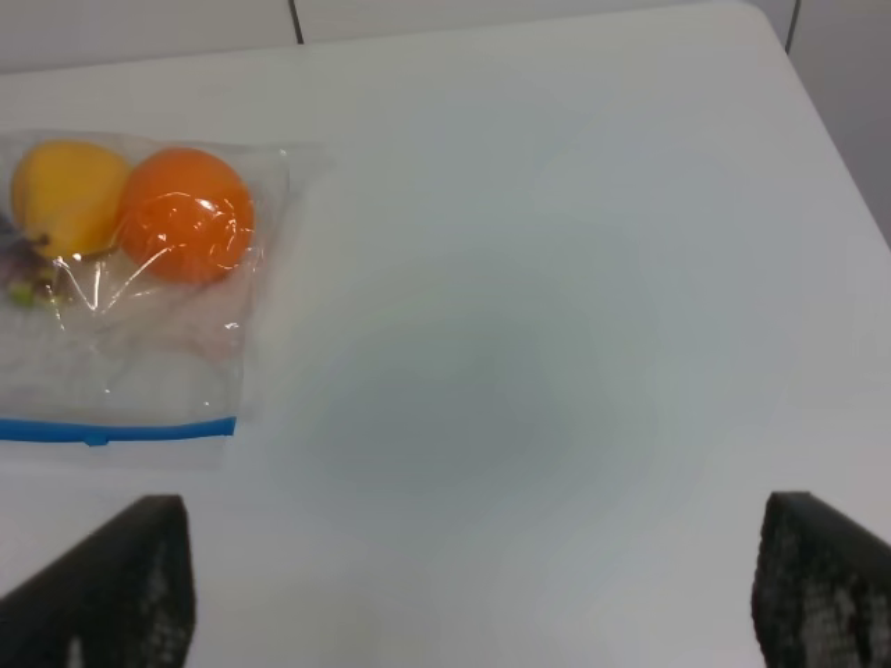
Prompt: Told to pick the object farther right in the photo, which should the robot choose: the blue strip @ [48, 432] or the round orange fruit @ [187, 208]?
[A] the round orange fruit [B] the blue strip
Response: [A]

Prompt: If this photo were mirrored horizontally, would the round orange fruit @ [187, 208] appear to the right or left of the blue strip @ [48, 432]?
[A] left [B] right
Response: [A]

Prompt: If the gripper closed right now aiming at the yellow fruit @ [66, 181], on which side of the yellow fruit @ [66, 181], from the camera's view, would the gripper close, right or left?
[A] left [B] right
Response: [B]

